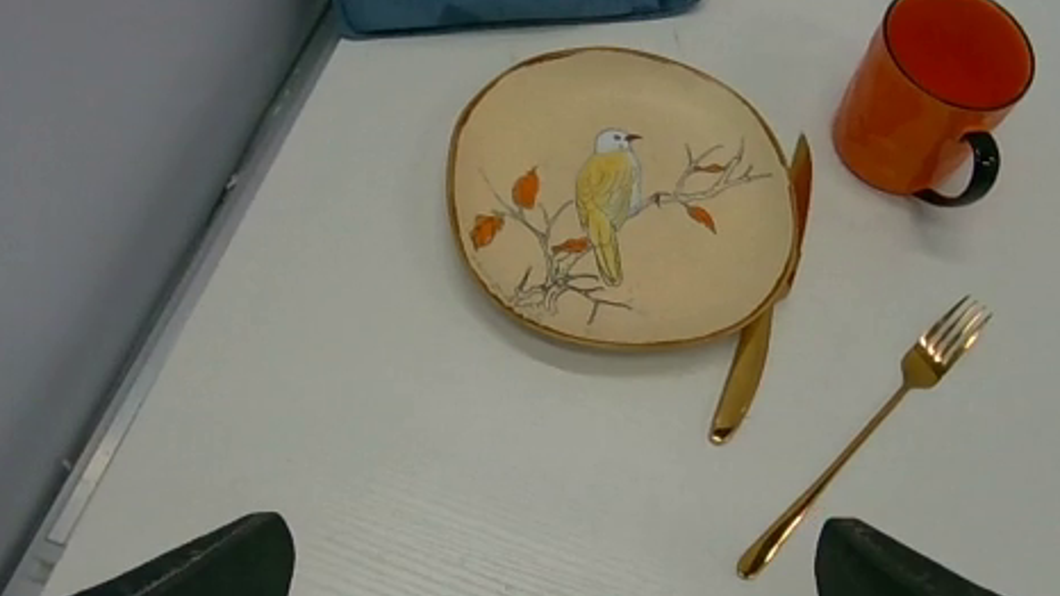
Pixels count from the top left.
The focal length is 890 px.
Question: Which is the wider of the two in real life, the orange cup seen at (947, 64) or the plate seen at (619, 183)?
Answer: plate

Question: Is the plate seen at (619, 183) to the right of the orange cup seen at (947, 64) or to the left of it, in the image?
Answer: left

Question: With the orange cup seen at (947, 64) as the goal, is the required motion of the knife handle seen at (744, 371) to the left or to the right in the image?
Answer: right

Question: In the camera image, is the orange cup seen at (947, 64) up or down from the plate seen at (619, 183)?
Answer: up

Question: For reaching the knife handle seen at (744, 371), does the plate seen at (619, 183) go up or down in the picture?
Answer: down

